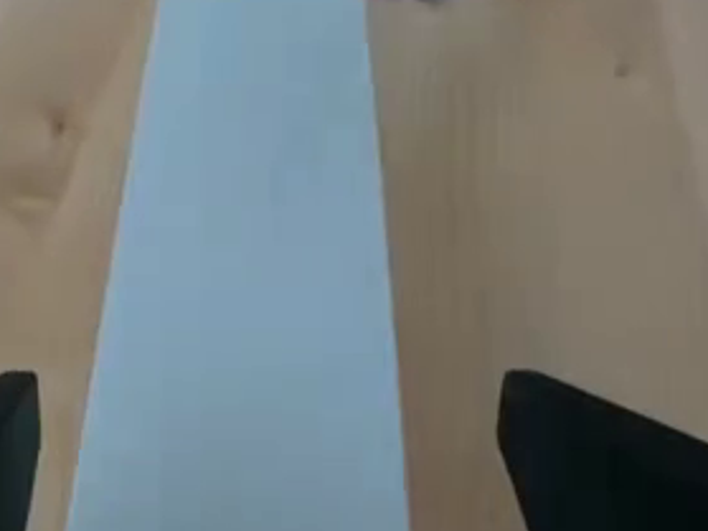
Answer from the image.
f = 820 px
How much distance lies between the long white plastic duct @ (252,283) and pixel (343,217), point to point (inches)?
0.8
How far is pixel (194,389) from me, looking through this camera (inches)?
4.7
Pixel (394,392) — depth (inches)?
4.9
Is the distance from the camera to pixel (328,107) greater than the distance to pixel (343,356)?
yes
Tell me the distance between the camera and the long white plastic duct @ (252,283). Answer in inches.
5.1
